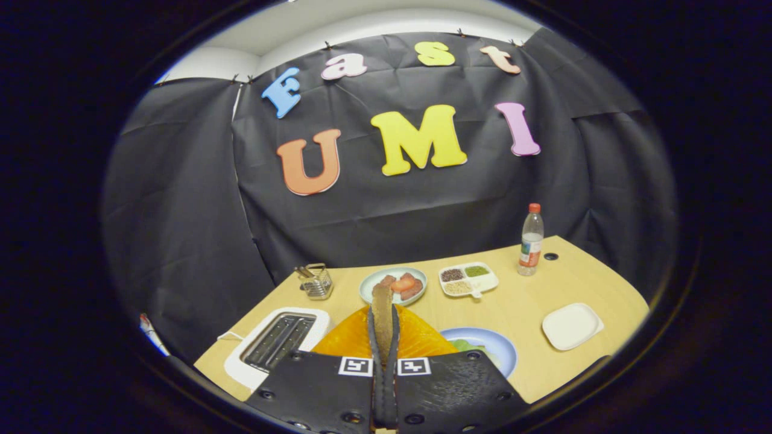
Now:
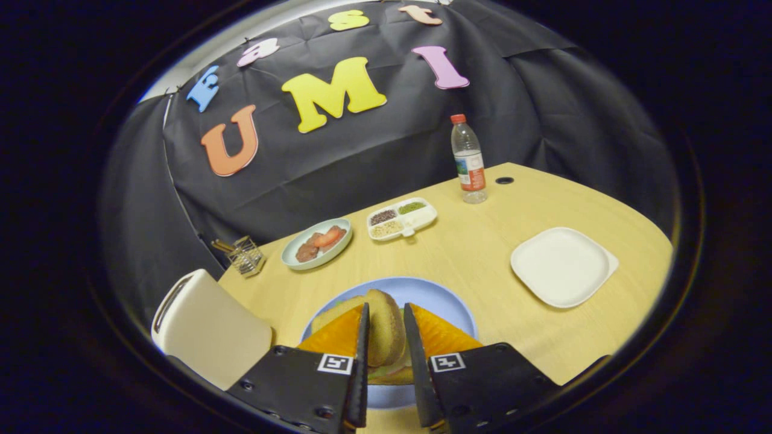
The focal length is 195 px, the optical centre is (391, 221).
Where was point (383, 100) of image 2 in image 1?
[464, 159]
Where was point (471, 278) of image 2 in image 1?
[516, 333]
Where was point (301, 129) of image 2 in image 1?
[385, 171]
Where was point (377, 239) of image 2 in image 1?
[450, 294]
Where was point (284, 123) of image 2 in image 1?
[368, 160]
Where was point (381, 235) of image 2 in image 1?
[453, 292]
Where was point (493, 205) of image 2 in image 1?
[539, 278]
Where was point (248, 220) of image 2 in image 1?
[313, 242]
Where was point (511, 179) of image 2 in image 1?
[556, 256]
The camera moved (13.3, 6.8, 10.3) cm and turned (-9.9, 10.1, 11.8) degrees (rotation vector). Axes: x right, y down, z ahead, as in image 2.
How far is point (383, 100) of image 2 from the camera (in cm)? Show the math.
Same point in image 1: (464, 159)
Lens distortion: too large to triangulate
Depth ≈ 60.1 cm
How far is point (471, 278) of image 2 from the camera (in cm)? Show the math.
Same point in image 1: (516, 333)
Lens distortion: too large to triangulate
Depth ≈ 23.9 cm
